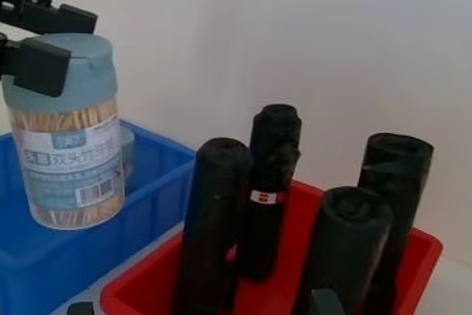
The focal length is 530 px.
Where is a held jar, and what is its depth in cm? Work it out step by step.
Position in the image: (68, 161)
Edge pixels: (49, 35), (93, 226)
Size in the image = sqrt((93 - 49)^2 + (226 - 35)^2) = 196 px
Physical size: about 8.9 cm
Distance = focal length * physical size / size in the image = 530 * 8.9 / 196 = 24.1 cm
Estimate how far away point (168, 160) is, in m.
0.55
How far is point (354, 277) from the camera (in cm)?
29.6
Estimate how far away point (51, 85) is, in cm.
19.9
